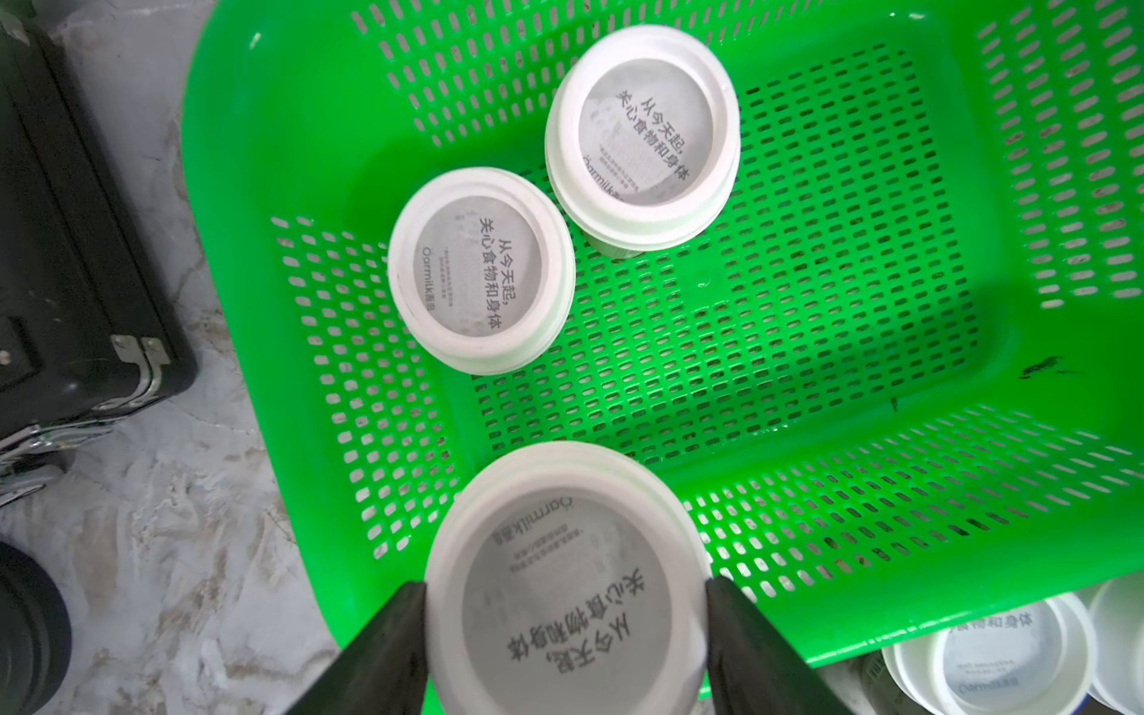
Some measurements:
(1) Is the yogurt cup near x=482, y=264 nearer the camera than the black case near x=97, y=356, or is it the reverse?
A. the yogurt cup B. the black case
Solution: A. the yogurt cup
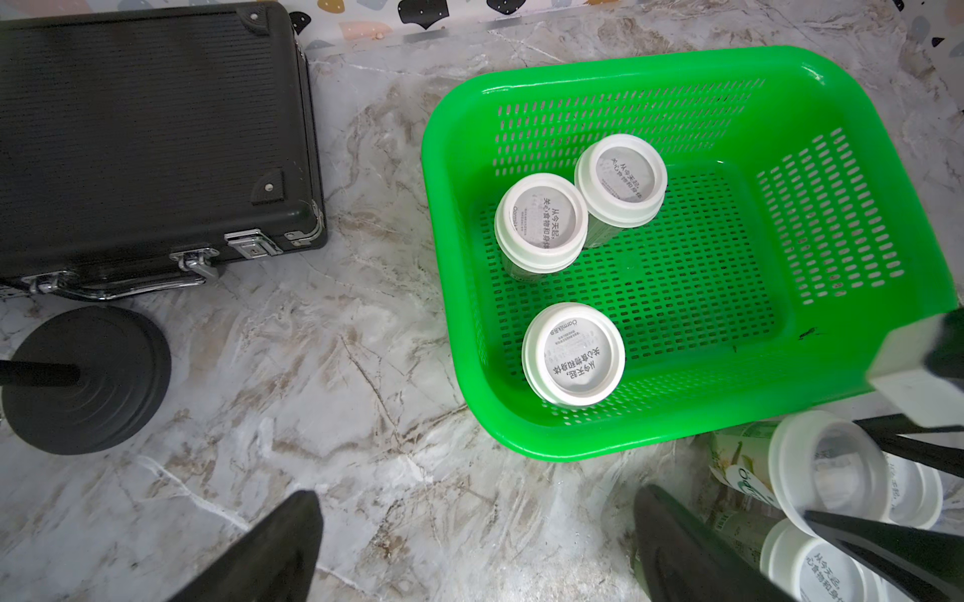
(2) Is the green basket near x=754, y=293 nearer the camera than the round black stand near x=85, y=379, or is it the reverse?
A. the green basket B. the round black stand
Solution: B. the round black stand
